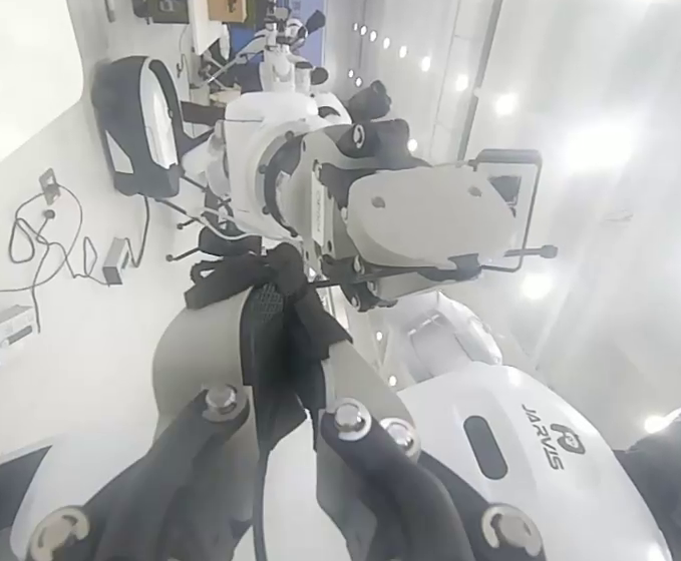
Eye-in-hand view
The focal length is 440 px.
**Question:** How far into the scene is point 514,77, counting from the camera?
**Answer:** about 5.474 m

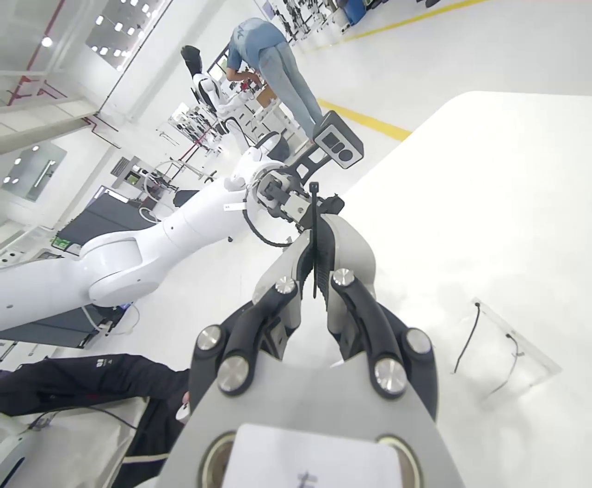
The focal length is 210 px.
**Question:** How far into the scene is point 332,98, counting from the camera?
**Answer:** about 2.999 m

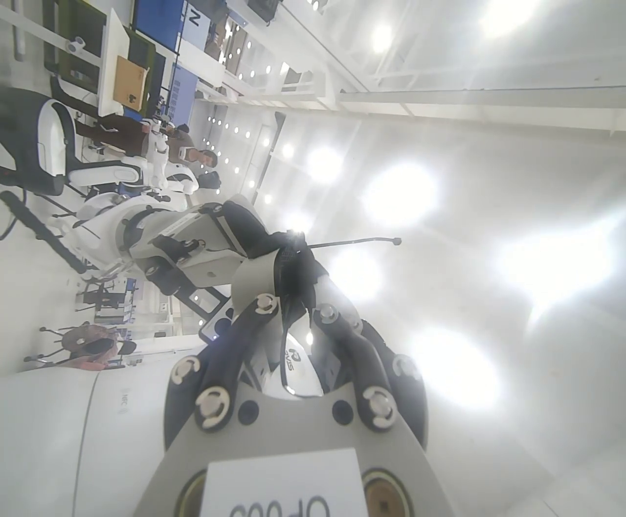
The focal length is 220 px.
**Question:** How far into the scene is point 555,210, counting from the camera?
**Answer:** about 2.217 m

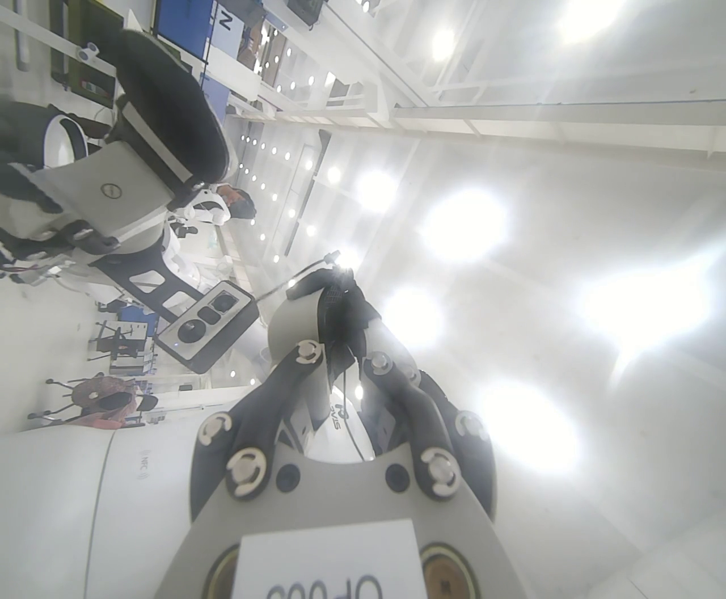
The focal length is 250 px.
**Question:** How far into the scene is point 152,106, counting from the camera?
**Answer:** about 0.132 m

